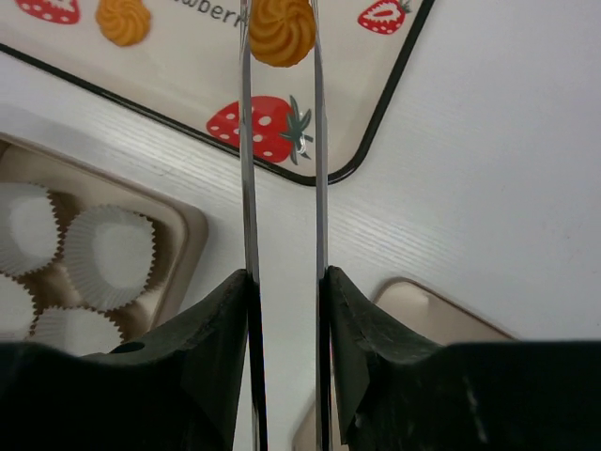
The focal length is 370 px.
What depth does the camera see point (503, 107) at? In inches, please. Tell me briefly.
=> From the lens, point (503, 107) is about 12.1in away.
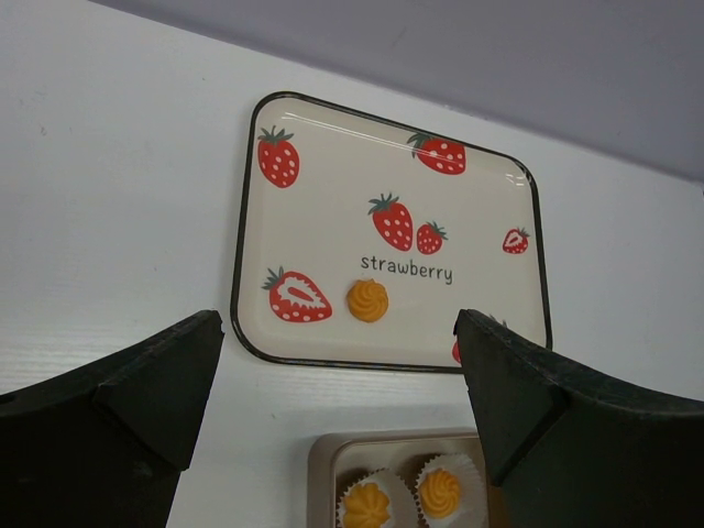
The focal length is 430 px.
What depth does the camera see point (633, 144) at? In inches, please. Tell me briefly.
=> From the lens, point (633, 144) is about 24.4in away.
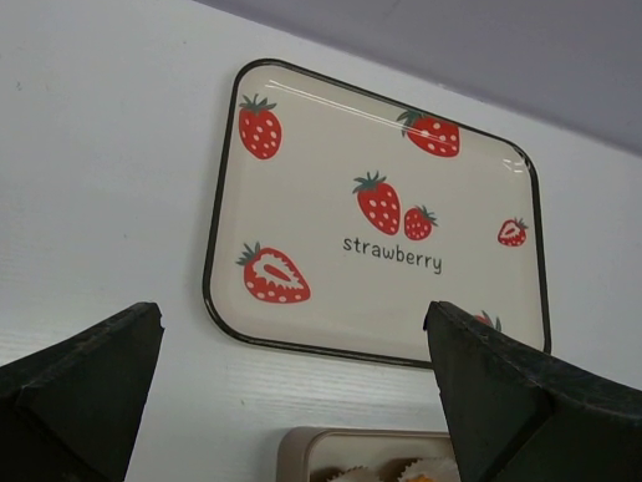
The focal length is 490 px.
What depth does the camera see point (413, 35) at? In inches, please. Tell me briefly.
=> From the lens, point (413, 35) is about 19.8in away.
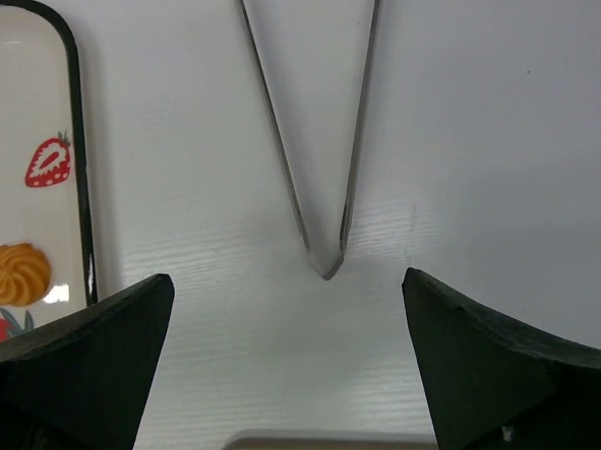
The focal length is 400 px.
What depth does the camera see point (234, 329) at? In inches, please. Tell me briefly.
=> From the lens, point (234, 329) is about 10.1in away.
